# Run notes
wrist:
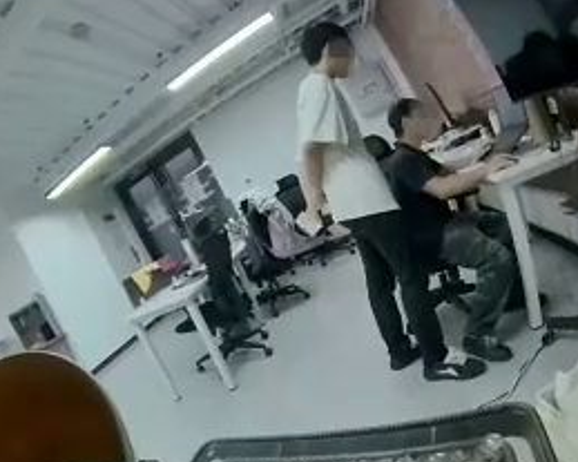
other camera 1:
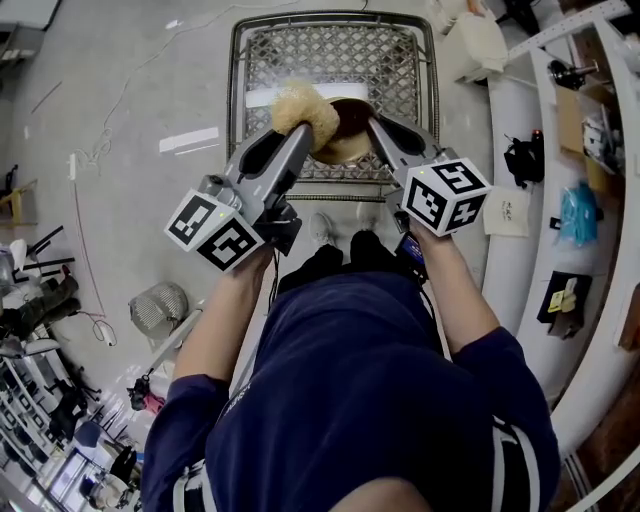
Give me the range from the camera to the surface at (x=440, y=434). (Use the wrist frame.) It's about 0.47 m away.
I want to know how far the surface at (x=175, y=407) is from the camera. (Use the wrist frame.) Maybe 2.03 m.
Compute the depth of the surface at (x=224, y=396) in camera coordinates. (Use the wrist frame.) That's 2.00 m.
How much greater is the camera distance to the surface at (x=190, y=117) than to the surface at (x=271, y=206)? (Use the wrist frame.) Around 1.32 m, I think.
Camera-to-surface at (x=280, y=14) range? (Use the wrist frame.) Maybe 3.51 m.
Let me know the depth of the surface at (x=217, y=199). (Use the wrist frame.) Its depth is about 4.91 m.
